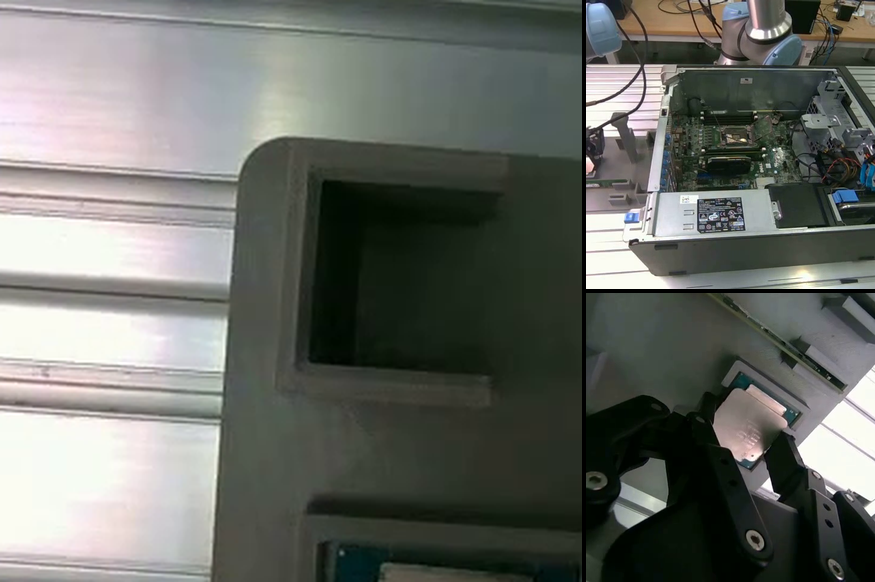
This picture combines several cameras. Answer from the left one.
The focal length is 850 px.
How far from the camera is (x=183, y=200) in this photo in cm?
17.9

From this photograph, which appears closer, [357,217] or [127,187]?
[357,217]

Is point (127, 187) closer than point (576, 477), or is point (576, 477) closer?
point (576, 477)

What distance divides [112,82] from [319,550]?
4.00 inches

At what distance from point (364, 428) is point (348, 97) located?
0.218 ft

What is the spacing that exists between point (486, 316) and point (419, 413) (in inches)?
0.91

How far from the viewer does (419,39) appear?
174 mm

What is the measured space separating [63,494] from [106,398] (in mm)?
21

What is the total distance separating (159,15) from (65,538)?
108mm

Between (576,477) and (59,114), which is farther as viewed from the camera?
(59,114)

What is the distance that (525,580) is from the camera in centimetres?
14.8

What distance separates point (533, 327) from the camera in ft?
0.532

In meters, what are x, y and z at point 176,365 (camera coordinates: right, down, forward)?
(-0.023, 0.015, 0.177)

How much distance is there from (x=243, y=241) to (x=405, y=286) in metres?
0.033

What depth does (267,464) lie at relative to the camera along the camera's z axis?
0.167 meters

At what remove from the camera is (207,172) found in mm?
178

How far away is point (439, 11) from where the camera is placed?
175mm

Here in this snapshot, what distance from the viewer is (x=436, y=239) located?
16.6cm

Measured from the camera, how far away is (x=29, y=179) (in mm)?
183

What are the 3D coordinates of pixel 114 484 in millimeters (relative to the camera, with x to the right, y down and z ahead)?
(-35, 40, 177)

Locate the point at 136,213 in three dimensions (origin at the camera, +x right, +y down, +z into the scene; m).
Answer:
(-0.031, -0.015, 0.180)
